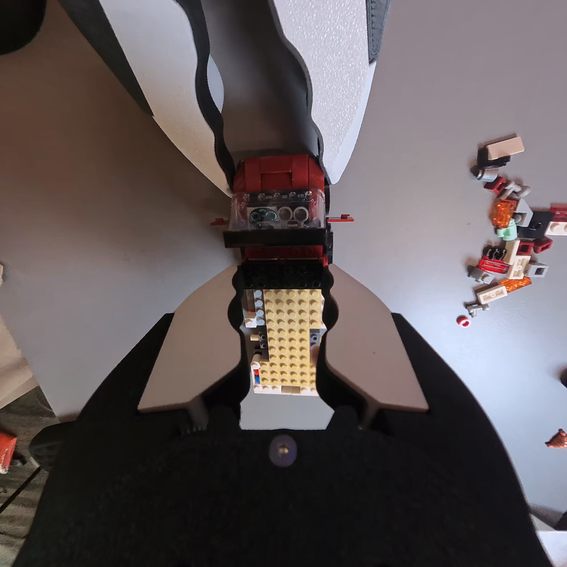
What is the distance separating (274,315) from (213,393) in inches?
4.17

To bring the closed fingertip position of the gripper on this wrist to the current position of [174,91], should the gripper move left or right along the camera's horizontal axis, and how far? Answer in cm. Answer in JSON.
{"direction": "left", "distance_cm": 4.3}

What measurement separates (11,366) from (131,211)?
0.746 ft

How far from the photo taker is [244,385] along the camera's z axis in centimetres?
7.6

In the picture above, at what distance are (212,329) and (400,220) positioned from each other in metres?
0.139

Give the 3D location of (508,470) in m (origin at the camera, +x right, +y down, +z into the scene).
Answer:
(0.047, 0.039, 0.050)

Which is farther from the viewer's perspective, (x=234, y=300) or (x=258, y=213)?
(x=258, y=213)

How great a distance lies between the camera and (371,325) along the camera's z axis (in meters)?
0.086

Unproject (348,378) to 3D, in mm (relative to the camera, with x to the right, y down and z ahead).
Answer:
(19, 27, 68)

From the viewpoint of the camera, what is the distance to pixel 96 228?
0.597 feet

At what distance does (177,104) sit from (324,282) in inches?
4.04

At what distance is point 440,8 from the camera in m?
0.118

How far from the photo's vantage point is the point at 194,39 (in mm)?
81

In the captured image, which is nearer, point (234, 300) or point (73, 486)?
point (73, 486)

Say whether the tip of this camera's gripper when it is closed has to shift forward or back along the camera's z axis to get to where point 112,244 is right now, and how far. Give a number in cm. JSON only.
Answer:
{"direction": "forward", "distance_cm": 4.2}

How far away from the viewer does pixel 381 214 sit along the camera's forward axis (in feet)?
0.518

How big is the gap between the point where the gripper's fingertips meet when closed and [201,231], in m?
0.074

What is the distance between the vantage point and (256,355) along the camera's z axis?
0.644ft

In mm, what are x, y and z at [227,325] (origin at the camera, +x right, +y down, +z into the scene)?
(-20, 15, 86)

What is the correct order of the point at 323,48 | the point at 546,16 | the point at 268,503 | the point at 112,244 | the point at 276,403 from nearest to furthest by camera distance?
the point at 268,503 < the point at 323,48 < the point at 546,16 < the point at 112,244 < the point at 276,403

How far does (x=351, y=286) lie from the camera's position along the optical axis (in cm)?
10.8

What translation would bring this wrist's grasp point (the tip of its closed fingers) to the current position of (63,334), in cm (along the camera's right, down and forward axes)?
(-21.0, 5.7, 8.3)

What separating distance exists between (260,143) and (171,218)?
3.25 inches

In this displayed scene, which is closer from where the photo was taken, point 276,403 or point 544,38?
point 544,38

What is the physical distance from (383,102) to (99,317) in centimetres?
27.2

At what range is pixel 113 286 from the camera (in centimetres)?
20.1

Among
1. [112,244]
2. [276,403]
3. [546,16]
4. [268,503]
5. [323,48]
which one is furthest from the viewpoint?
[276,403]
